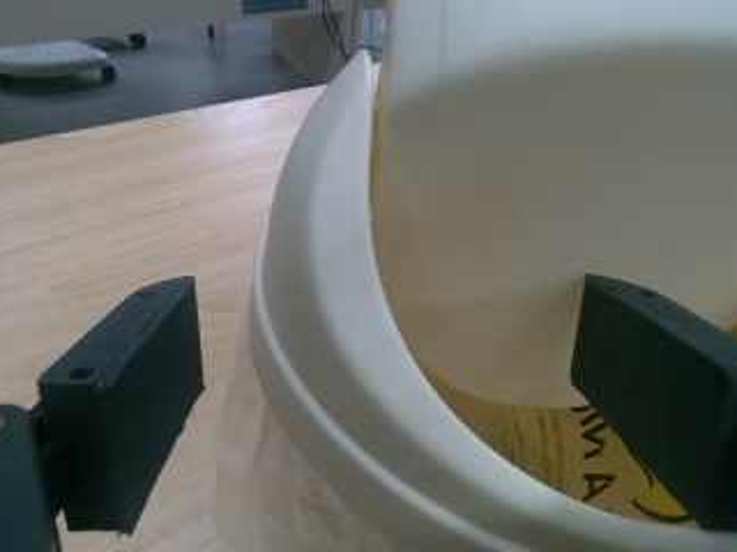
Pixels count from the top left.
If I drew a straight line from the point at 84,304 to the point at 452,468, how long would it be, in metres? Approximately 0.259 metres
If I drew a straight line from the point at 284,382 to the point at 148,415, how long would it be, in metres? Approximately 0.025 metres
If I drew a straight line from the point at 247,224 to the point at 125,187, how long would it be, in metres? Approximately 0.098 metres
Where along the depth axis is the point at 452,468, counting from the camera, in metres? Approximately 0.071 metres
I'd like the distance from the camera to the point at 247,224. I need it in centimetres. Approximately 33.2 centimetres
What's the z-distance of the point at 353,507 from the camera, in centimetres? Approximately 8.4 centimetres
